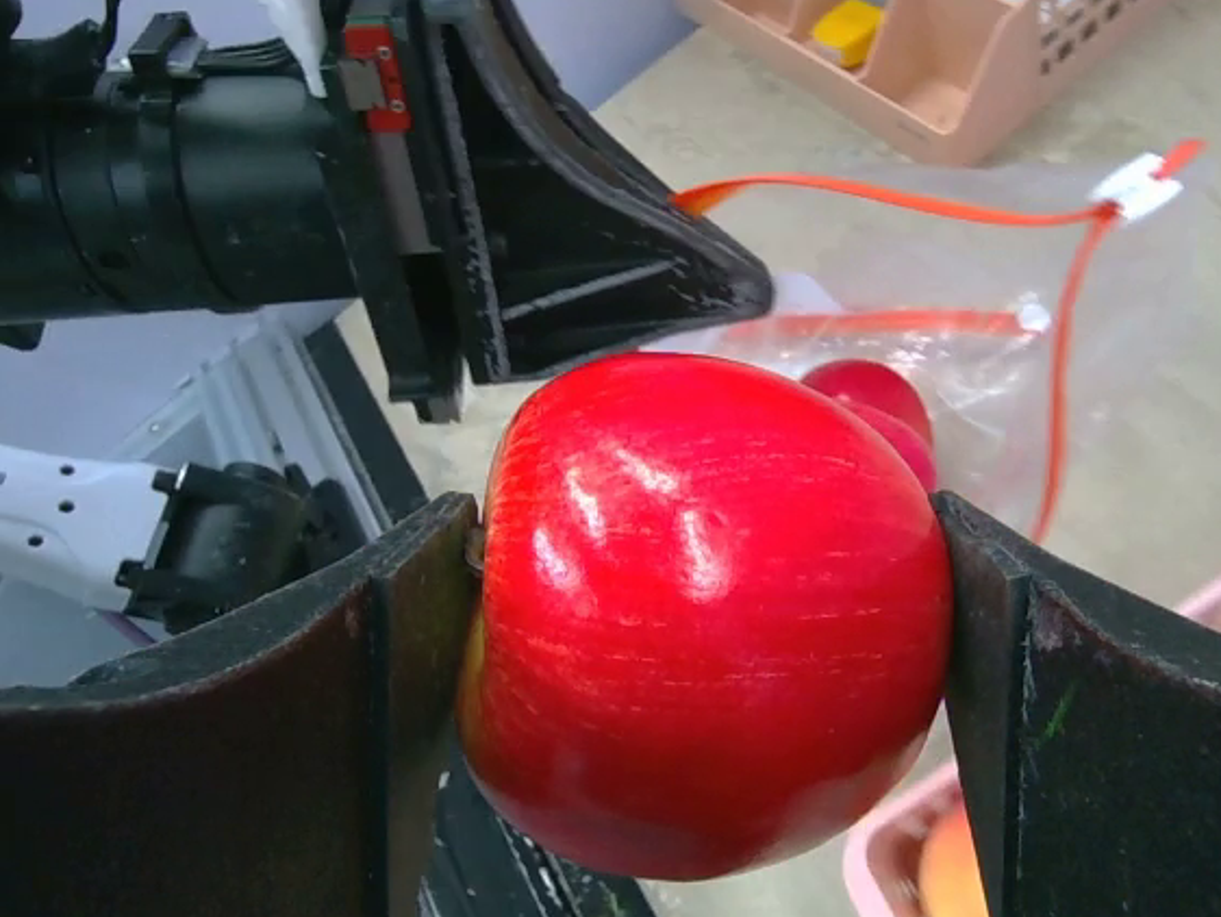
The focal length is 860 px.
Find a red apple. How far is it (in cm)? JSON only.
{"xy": [709, 650], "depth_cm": 10.0}
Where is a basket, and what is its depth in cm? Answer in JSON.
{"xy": [1000, 48], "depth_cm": 48.0}
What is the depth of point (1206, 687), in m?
0.064
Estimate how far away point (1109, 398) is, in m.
0.440
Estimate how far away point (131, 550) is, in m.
0.391
